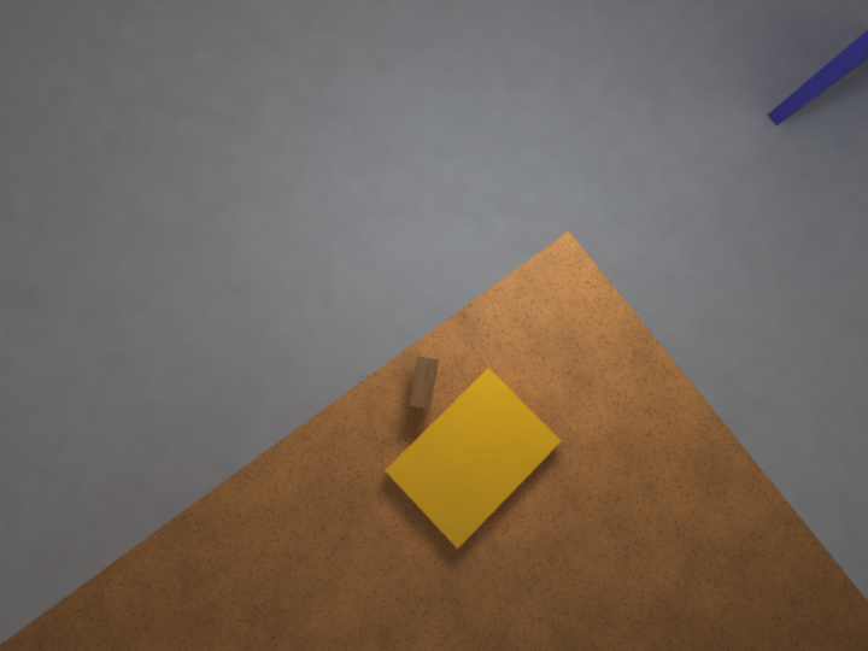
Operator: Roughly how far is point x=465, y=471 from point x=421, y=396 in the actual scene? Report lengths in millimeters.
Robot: Approximately 113 millimetres.
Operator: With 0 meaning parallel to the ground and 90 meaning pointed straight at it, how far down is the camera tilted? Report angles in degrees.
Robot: Approximately 82°.
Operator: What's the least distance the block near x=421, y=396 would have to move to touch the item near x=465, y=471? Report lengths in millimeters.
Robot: Approximately 16 millimetres.
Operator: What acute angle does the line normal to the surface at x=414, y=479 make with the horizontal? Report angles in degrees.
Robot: Approximately 90°.
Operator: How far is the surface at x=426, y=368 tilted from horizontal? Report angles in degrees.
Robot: Approximately 0°.
